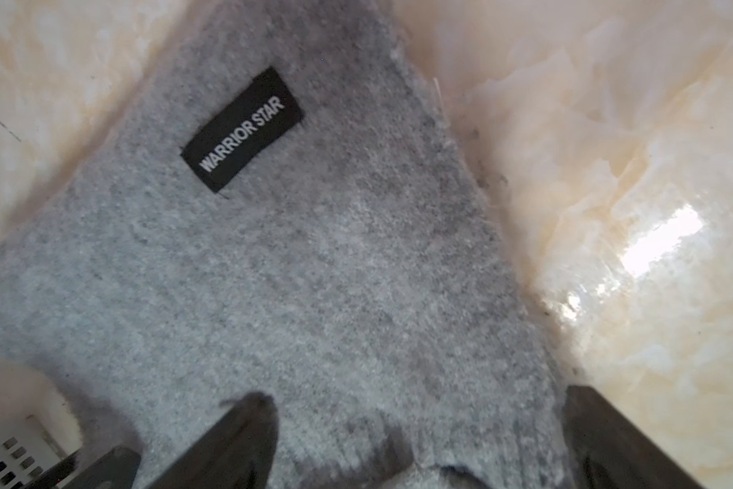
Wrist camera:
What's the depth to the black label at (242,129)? 14.4 cm.
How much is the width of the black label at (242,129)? 2.2 cm.
